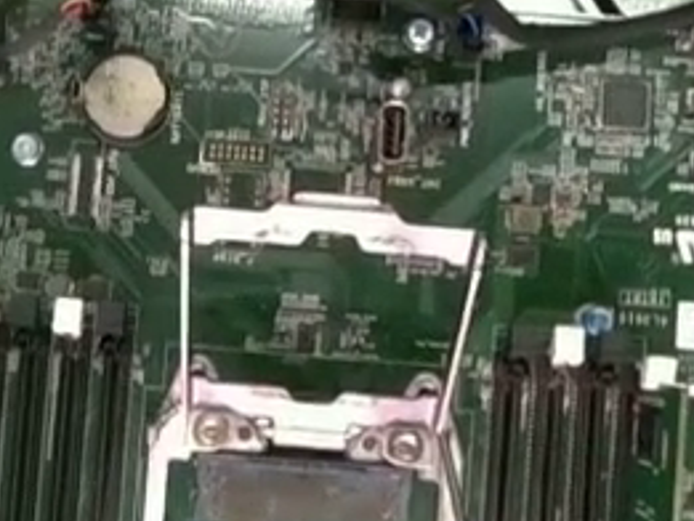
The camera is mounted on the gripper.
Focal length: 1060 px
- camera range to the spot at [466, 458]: 25.6 centimeters
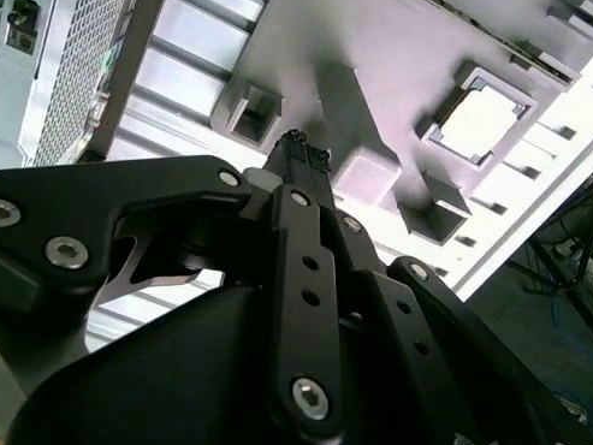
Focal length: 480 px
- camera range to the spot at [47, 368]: 6.6 centimeters
